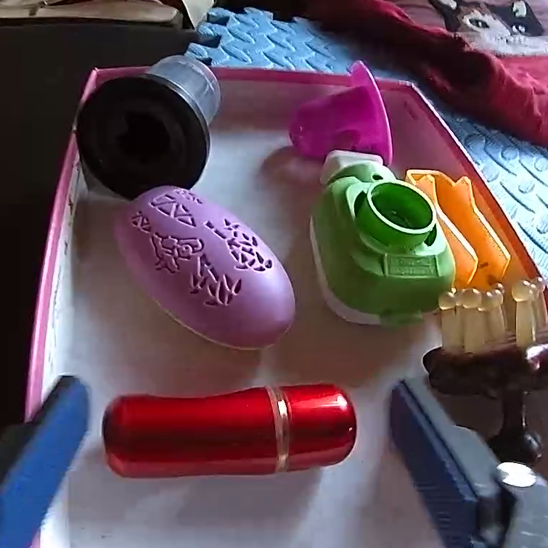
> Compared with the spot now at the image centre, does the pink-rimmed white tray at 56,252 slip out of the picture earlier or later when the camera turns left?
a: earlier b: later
b
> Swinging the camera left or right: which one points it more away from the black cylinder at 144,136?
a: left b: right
b
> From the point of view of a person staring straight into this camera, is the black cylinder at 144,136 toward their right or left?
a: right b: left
a
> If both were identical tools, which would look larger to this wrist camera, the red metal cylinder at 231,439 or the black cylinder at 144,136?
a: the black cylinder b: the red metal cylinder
b
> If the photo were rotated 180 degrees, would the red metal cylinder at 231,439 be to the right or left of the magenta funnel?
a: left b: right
b
